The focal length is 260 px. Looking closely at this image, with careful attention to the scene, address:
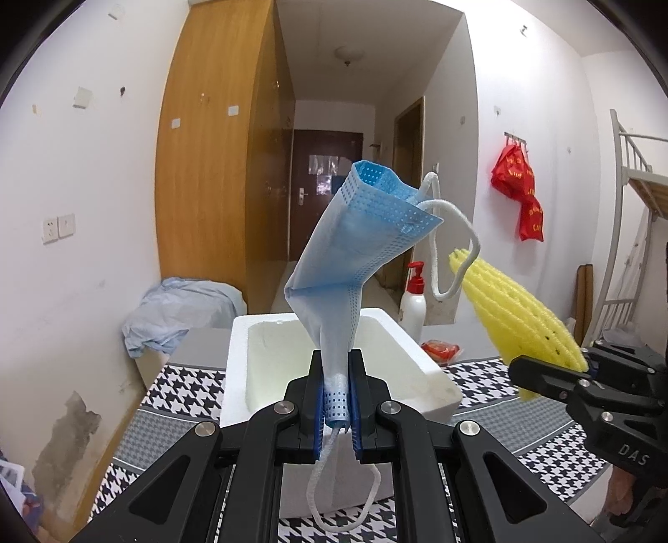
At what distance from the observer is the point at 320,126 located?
3286 mm

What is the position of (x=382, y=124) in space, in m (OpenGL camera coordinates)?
(0.636, 2.267, -2.949)

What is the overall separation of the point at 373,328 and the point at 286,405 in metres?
0.222

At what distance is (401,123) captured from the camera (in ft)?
7.580

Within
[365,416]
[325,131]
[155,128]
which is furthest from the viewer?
[325,131]

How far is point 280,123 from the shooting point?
2.090 m

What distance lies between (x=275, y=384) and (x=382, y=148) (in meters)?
3.469

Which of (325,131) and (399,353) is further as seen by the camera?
(325,131)

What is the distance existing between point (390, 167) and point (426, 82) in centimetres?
120.9

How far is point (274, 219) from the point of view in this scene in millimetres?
2330

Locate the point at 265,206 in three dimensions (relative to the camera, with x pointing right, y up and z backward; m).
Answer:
(-0.548, 0.647, -1.866)

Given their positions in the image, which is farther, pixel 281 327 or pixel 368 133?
pixel 368 133

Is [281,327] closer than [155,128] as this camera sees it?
Yes

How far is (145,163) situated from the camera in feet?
3.249

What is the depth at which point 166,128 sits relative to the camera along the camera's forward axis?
3.359ft

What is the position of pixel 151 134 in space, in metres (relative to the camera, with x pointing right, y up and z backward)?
(-1.043, 0.880, -0.965)

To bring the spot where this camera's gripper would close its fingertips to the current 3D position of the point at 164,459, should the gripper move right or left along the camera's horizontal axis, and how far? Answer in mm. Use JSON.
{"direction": "left", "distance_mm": 49}

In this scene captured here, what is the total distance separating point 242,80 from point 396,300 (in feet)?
7.877

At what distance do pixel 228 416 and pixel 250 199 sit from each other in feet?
4.688

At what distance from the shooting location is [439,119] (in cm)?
152.0

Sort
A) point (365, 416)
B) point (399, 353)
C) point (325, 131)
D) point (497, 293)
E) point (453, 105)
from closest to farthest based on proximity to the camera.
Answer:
point (365, 416) < point (497, 293) < point (399, 353) < point (453, 105) < point (325, 131)

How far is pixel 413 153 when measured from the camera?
238.9 centimetres

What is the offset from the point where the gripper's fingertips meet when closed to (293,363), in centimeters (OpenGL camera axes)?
(-5.0, -5.2, -16.5)

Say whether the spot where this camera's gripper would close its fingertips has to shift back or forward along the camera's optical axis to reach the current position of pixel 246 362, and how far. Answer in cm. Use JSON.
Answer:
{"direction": "forward", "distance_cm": 7.1}

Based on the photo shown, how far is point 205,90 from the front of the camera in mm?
977

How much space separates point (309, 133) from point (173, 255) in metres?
2.974

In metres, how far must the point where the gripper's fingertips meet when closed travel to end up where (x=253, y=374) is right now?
0.123
